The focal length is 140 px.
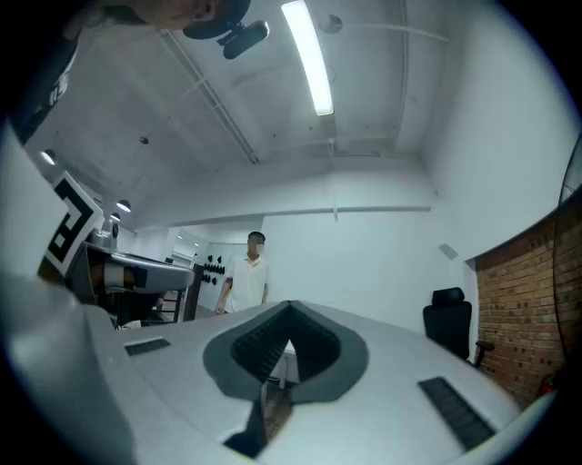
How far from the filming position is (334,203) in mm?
1691

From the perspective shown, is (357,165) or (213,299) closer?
(357,165)

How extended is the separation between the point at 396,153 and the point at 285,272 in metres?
2.509

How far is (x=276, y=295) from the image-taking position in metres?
1.480

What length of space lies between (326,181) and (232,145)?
2090 millimetres

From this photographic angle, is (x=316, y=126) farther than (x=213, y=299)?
No

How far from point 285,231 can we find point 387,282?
4.418 feet

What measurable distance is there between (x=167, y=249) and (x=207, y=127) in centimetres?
351.4

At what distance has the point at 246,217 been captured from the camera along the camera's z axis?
2.145 meters

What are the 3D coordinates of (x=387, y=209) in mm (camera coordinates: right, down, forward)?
(1187, -291, 1497)

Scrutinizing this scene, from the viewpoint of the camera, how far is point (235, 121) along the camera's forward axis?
1.874 m

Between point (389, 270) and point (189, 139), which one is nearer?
point (389, 270)

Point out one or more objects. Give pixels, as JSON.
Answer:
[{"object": "chair", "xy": [446, 322]}, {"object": "person", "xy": [251, 272]}]

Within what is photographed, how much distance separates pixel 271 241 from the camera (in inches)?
71.03

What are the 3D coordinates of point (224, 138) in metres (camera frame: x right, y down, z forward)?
(-1.366, -1.889, 2.264)

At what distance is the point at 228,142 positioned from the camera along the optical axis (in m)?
2.347

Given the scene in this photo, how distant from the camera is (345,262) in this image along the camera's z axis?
142.2 centimetres

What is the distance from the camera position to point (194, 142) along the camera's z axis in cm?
229.1
